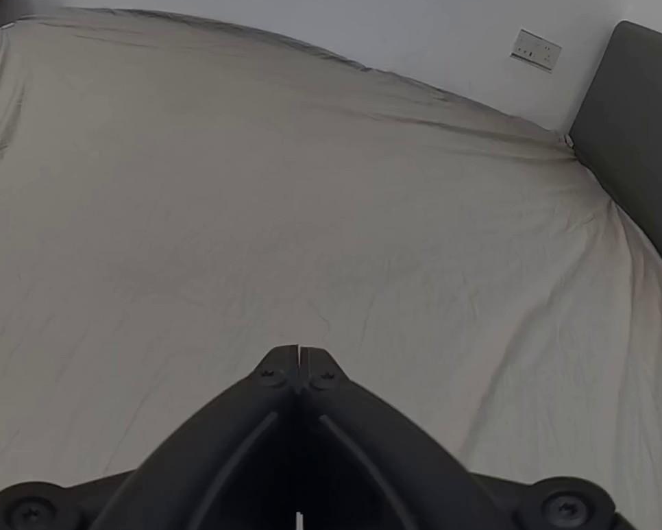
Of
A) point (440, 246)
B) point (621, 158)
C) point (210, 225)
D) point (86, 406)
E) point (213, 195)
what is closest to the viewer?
point (86, 406)

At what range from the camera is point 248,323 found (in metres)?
0.393

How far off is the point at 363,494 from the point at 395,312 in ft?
1.281

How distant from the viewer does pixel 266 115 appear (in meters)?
0.720

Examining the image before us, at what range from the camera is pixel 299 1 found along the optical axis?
104.2cm

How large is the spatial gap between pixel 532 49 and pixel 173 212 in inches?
50.43

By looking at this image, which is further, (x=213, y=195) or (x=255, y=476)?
(x=213, y=195)

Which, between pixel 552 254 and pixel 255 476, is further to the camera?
pixel 552 254

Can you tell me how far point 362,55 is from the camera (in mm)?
1163

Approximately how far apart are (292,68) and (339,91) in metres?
0.161

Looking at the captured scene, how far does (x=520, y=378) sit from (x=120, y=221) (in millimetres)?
519

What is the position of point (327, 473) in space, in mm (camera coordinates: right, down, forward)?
(0, 50, 86)

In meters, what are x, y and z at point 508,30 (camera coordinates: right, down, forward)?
(0.619, -0.746, 1.058)

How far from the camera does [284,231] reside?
19.75 inches

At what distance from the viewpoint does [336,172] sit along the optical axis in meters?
0.638

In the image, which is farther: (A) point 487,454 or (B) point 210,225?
(B) point 210,225

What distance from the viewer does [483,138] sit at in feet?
3.151

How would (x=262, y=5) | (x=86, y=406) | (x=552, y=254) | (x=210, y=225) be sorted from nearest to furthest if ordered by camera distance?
(x=86, y=406)
(x=210, y=225)
(x=552, y=254)
(x=262, y=5)

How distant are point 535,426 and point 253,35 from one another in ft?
4.145

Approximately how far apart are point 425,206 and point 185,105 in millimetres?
485

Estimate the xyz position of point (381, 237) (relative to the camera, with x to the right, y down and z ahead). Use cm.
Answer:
(7.1, -3.7, 54.8)

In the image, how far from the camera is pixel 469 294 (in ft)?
1.688

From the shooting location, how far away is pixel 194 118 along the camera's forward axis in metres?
0.638
